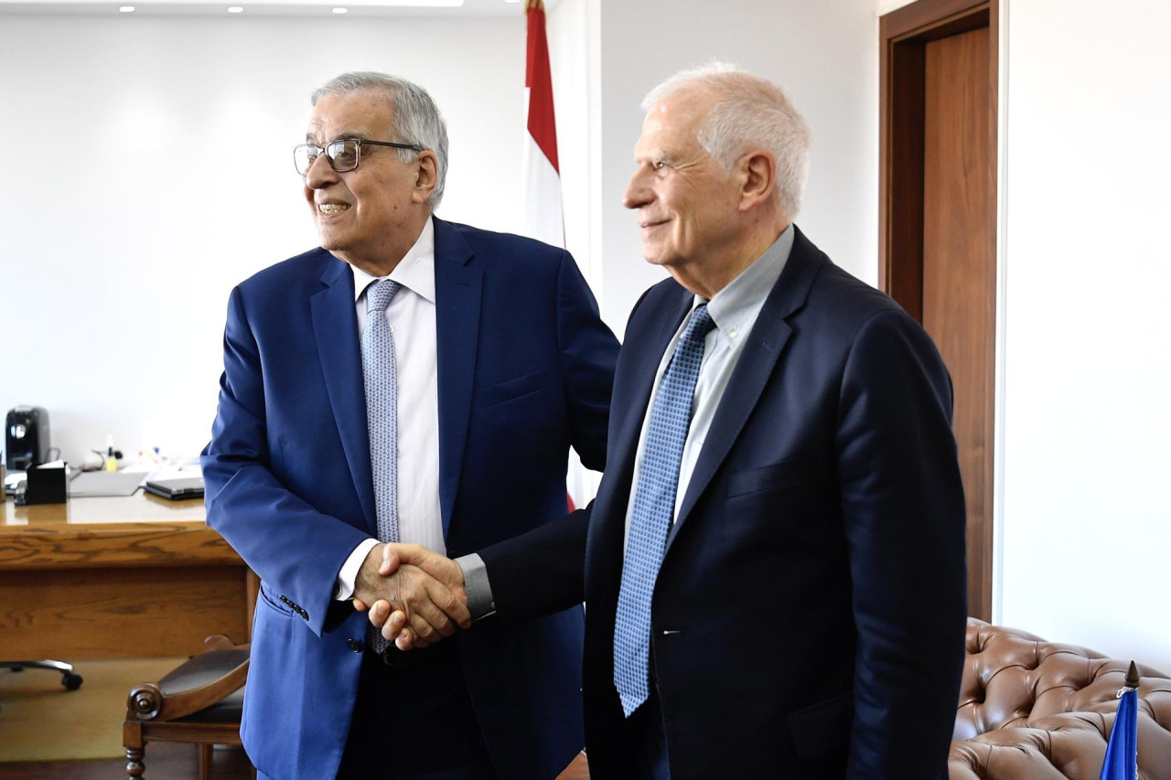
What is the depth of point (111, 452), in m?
5.297
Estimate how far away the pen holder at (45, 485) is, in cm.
346.1
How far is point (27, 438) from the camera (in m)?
5.098
